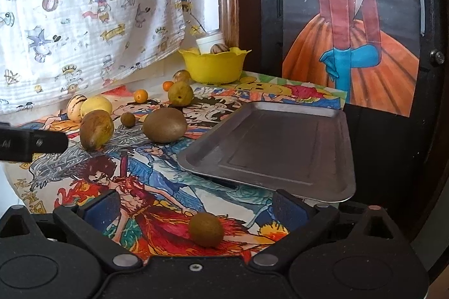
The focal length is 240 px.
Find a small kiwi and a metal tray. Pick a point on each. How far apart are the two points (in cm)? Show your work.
Small kiwi: at (206, 229), depth ≈ 17.3 cm
Metal tray: at (276, 150), depth ≈ 31.4 cm
Offset in the image plane ≈ 11.4 cm
Depth offset = 31.4 - 17.3 = 14.1 cm
Distance = √(offset in the image plane² + depth offset²) = √(11.4² + 14.1²) = 18.1 cm
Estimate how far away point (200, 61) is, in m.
0.64
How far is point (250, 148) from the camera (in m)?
0.33
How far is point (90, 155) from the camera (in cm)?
30.5
